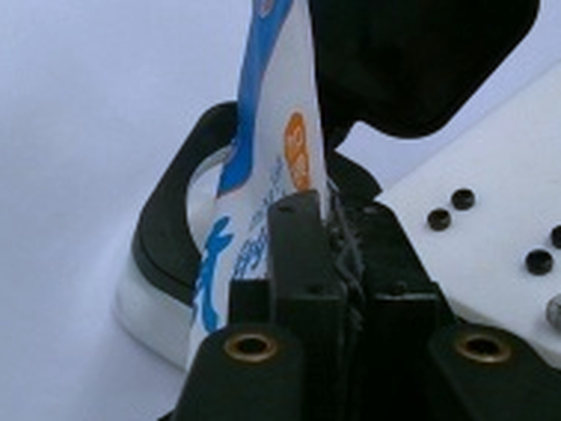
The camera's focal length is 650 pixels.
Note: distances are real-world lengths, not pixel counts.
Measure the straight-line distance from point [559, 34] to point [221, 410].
about 0.445 meters
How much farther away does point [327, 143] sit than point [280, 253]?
about 0.143 meters
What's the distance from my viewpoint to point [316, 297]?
about 0.082 meters
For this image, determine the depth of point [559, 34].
about 0.440 meters
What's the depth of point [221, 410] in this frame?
about 0.063 meters
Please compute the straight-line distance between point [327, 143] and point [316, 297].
about 0.159 meters
